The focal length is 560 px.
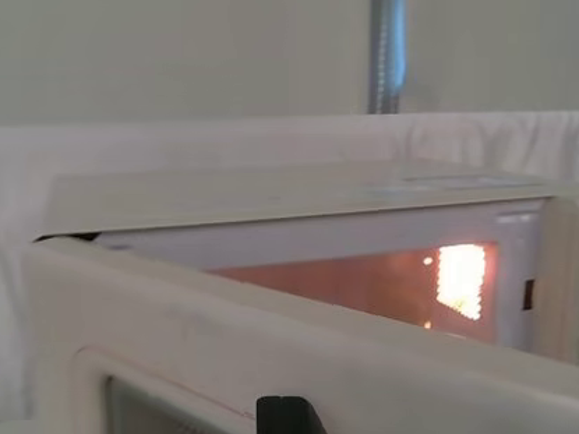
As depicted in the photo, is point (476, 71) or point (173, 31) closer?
point (173, 31)

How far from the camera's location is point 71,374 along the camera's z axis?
0.250 m

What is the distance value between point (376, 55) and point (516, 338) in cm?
66.7

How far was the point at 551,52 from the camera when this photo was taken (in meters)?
1.060

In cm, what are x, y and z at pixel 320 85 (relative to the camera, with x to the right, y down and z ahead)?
(5.0, -22.1, 93.6)

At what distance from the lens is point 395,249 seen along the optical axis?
13.50 inches

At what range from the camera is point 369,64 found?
0.957 m

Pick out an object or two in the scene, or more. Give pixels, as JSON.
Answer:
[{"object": "door", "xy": [426, 398]}]

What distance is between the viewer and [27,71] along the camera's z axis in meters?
0.780

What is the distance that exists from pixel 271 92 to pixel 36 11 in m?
0.375

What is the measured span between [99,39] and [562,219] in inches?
27.04

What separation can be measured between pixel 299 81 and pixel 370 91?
0.131 m

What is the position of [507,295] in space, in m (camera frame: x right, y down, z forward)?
(0.146, 0.053, 0.383)

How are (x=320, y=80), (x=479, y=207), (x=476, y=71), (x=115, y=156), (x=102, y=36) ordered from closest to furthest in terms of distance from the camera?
(x=479, y=207), (x=115, y=156), (x=102, y=36), (x=320, y=80), (x=476, y=71)

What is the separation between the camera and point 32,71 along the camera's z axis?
783mm

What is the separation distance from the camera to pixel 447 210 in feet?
1.163

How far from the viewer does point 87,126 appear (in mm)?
620

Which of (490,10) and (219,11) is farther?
(490,10)
